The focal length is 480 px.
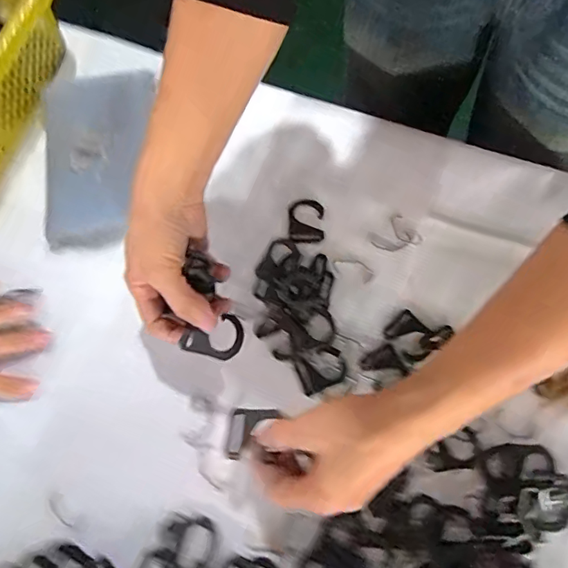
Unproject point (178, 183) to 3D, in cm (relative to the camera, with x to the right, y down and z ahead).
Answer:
(-7.4, -7.1, 34.1)

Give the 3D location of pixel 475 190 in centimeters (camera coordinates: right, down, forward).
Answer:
(18.6, -9.1, 45.7)

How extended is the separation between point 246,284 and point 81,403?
17.4cm

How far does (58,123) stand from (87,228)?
111 mm

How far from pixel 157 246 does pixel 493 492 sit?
321mm

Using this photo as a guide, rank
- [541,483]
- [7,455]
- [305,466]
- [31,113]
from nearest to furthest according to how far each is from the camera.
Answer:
[305,466] < [541,483] < [7,455] < [31,113]

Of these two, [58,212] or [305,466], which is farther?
[58,212]

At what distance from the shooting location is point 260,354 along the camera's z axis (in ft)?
1.408

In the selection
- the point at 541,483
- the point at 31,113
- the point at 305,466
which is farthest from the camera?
the point at 31,113

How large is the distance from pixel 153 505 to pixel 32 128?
0.388 meters

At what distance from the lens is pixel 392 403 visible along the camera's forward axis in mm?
273

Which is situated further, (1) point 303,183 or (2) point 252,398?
(1) point 303,183

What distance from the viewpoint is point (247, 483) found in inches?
15.71

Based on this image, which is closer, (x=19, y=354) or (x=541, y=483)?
(x=541, y=483)

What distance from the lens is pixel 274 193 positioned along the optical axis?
46.1 centimetres

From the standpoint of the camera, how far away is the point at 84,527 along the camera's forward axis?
1.314 feet

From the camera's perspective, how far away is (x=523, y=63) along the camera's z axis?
42.0 cm

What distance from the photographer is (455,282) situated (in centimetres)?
43.5

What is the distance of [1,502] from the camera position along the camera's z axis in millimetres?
416

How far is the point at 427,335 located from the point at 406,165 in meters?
0.171

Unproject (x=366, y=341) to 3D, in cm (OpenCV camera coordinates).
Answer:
(7.3, 5.0, 42.4)

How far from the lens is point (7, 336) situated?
0.439 meters

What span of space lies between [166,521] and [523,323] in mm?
312
